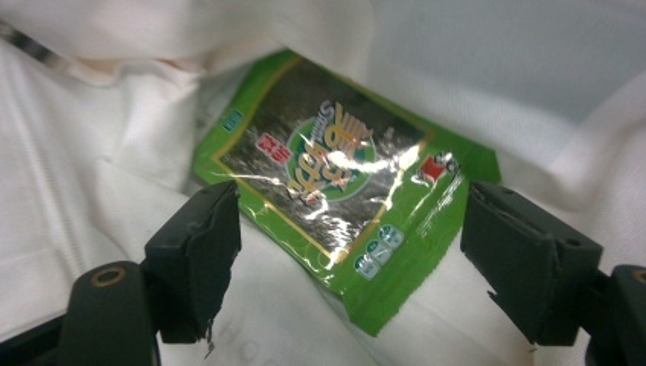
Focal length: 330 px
Operator: Point to the packet, then give the depth in cm.
Robot: 335,176, 18.2 cm
Operator: how much behind pixel 538,336 is pixel 226,17
Use a full sentence.
Robot: The distance from the camera to pixel 226,17 exceeds that to pixel 538,336 by 7.9 cm.
